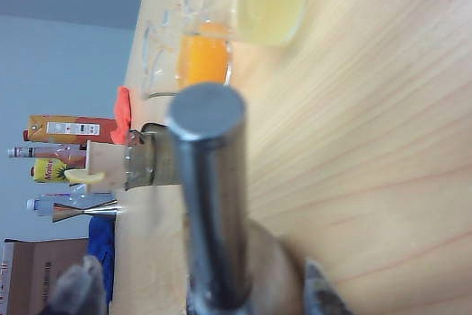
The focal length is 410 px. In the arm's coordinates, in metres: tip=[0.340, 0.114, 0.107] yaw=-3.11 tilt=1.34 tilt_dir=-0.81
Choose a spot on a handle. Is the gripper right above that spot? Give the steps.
Handle: pixel (210, 186)
Going straight down, the gripper lands at: (457, 267)
Offset right in the picture ≈ -0.001 m
Offset up in the picture ≈ 0.020 m
Picture right, in the arm's axes = (cos(yaw), sin(yaw)) = (cos(-3.11), sin(-3.11)) = (-1.000, -0.032)
Picture up, in the arm's axes = (-sin(yaw), cos(yaw)) = (0.032, -1.000)
Move = offset right × picture right + offset up × picture up = -0.001 × (-1.000, -0.032) + 0.020 × (0.032, -1.000) = (0.002, -0.020) m
Target = tip + move = (0.340, 0.114) + (0.002, -0.020) = (0.342, 0.094) m
Length of the move = √(0.002² + (-0.020)²) = 0.02010 m
Lined up (within 0.02 m)? 0.02010 ≥ 0.02, so no
